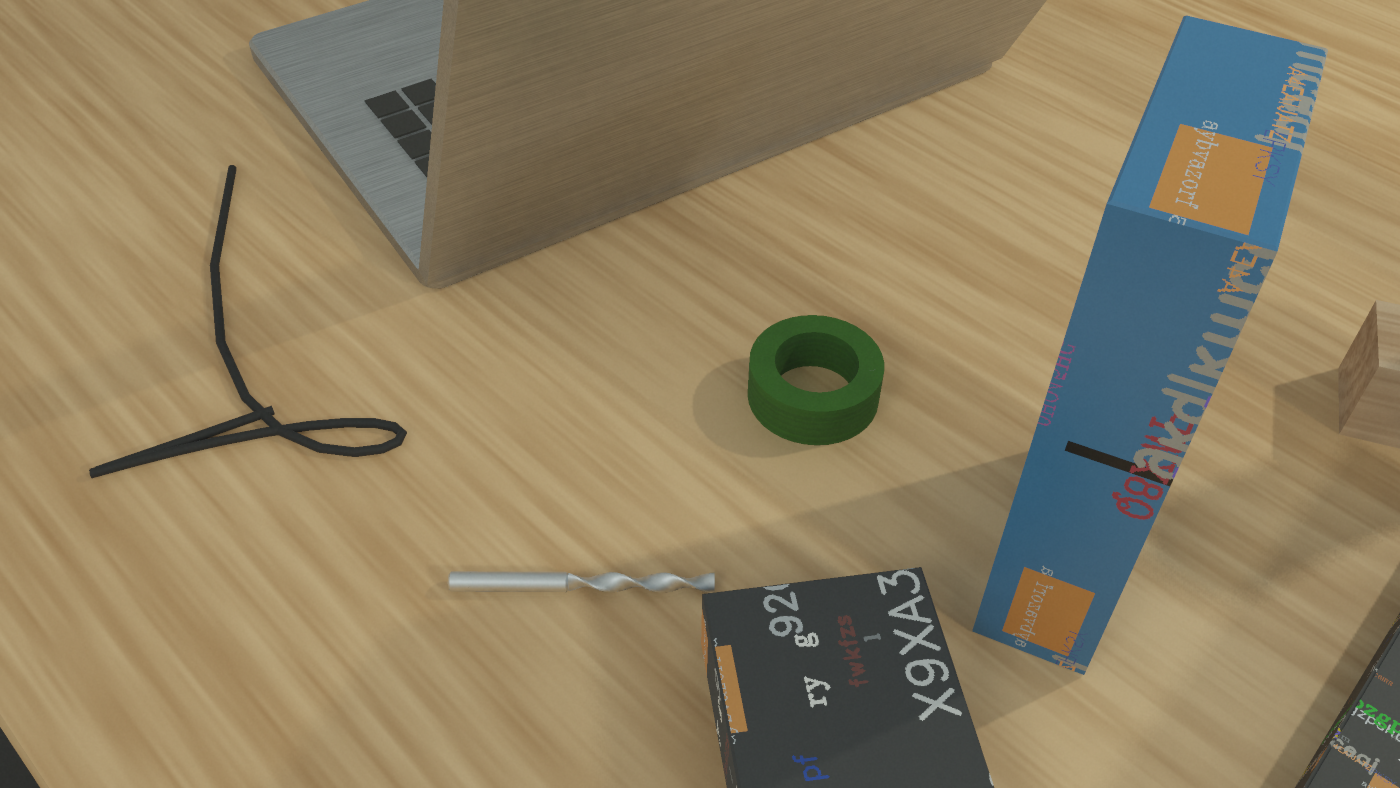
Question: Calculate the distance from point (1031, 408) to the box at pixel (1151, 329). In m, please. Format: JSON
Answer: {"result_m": 0.186}

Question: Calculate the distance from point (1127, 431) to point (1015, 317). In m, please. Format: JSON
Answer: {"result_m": 0.199}

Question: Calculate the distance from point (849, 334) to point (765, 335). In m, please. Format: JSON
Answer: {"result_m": 0.033}

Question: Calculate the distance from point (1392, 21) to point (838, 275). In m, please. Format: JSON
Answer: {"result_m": 0.382}

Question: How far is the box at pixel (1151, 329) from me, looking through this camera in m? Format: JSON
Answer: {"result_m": 0.304}

